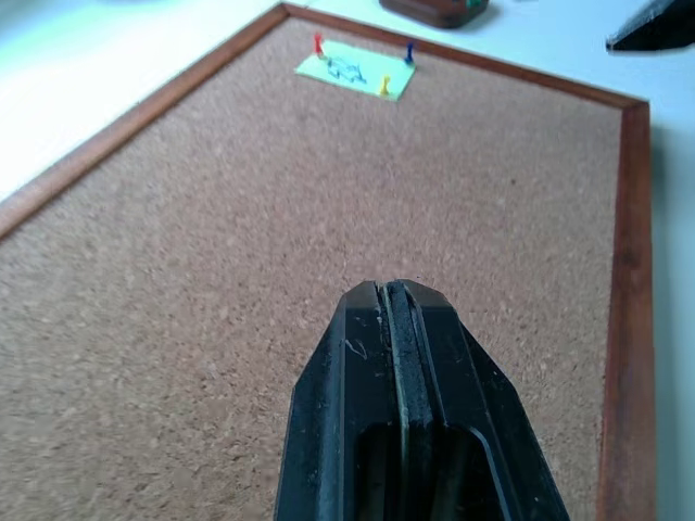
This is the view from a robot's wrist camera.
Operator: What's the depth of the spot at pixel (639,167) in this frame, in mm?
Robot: 248 mm from the camera.
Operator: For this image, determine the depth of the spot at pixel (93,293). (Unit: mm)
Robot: Close to 177 mm.
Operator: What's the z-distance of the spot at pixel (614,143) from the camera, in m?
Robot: It's 0.263 m away.
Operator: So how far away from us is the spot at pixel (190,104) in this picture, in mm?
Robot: 264 mm, roughly.
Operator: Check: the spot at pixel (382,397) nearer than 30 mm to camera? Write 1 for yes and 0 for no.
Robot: 0
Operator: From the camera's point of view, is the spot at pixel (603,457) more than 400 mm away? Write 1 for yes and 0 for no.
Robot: 0
